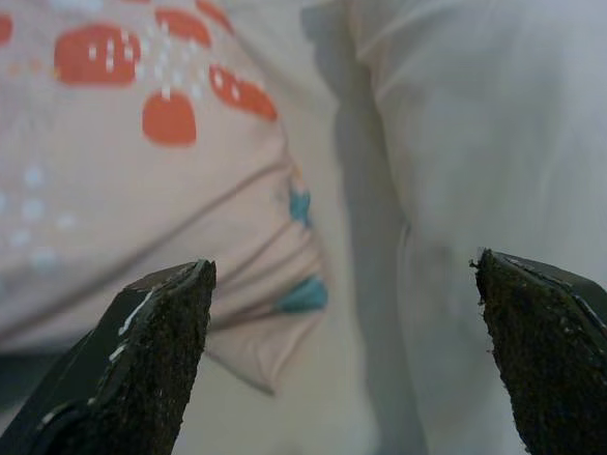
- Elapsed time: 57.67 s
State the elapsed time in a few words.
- 57.67 s
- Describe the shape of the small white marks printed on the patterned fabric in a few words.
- Small round dots
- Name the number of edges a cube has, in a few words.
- Twelve edges
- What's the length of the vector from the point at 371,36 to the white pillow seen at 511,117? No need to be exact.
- roughly 8 inches
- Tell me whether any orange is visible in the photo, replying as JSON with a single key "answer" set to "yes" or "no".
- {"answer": "yes"}
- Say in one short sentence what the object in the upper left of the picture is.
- It is a piece of pale pink fabric with a printed pattern, possibly a pillow.
